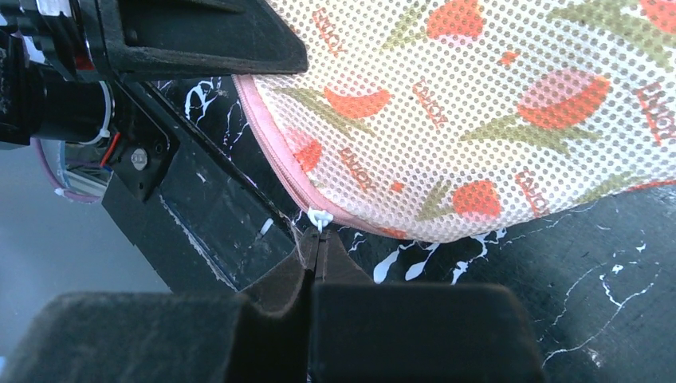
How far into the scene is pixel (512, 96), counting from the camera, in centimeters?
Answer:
Estimated at 13.8 cm.
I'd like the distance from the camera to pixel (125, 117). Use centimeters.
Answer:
About 31.4 cm from the camera.
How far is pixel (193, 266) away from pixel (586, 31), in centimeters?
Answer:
Best guess: 28.9 cm.
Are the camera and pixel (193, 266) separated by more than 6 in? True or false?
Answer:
True
